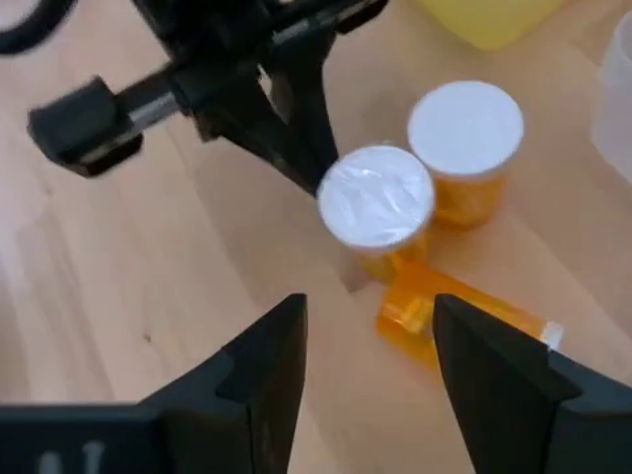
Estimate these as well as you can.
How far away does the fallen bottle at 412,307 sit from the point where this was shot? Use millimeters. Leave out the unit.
188

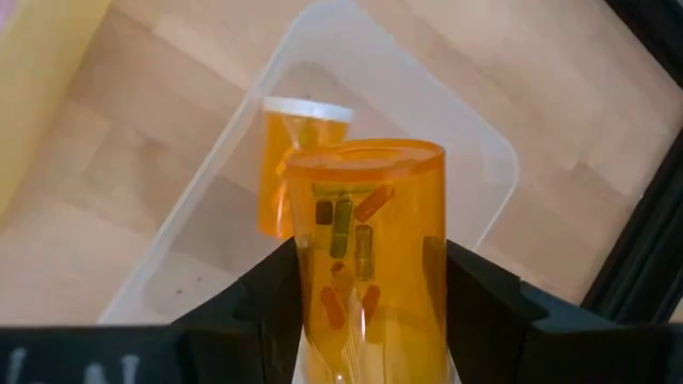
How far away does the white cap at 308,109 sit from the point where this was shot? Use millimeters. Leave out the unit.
186

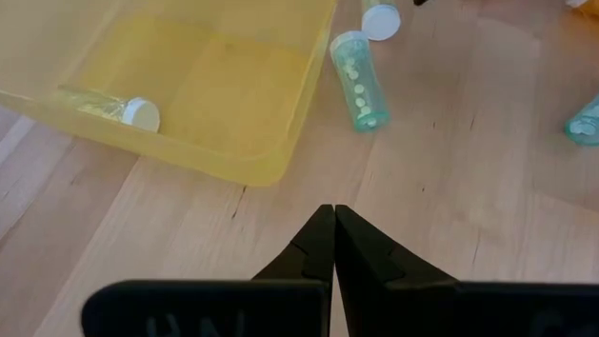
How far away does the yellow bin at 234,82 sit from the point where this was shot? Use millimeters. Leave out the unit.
226

